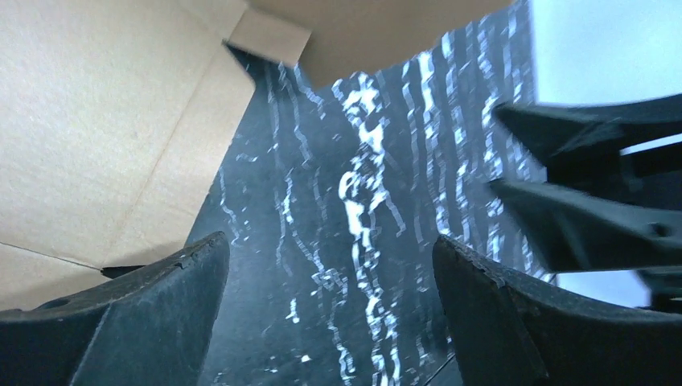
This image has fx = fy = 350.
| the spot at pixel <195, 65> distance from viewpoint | 7.1 inches |
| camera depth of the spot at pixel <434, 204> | 14.0 inches |
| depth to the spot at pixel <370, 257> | 11.0 inches |
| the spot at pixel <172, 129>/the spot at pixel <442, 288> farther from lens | the spot at pixel <172, 129> |
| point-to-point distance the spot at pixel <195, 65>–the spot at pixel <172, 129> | 1.5 inches |
